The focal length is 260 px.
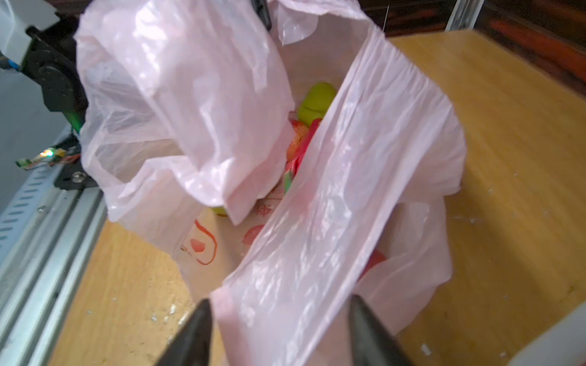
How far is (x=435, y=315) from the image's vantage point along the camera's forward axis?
236 mm

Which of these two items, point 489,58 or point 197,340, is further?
point 489,58

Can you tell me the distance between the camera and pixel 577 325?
13.7 centimetres

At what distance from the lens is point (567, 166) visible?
13.30 inches

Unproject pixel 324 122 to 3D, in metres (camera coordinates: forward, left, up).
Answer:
(0.102, -0.012, 0.023)

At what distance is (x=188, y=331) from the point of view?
76 millimetres

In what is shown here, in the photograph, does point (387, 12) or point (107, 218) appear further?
point (387, 12)

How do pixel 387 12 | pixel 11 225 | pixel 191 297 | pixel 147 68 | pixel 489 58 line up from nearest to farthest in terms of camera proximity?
pixel 147 68, pixel 191 297, pixel 11 225, pixel 489 58, pixel 387 12

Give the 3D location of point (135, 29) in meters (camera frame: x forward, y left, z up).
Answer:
(0.080, 0.053, 0.049)

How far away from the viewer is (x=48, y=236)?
0.29 metres

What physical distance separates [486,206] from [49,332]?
458 millimetres

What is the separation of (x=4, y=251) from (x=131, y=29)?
35.4 centimetres

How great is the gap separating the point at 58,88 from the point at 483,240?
1.636 feet

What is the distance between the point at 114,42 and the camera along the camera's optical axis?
8.2cm

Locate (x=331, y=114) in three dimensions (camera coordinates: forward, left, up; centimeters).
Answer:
(10.2, -1.5, 2.6)

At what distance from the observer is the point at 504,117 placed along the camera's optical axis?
39.9 cm

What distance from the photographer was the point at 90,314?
0.24 meters

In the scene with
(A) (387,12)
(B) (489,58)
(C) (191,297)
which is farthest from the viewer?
(A) (387,12)

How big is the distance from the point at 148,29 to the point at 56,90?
31.7 centimetres

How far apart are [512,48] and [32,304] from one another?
2.845ft

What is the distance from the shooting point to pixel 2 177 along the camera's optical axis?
33.9 cm

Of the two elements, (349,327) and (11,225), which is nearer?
(349,327)

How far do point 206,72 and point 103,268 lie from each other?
0.918 ft
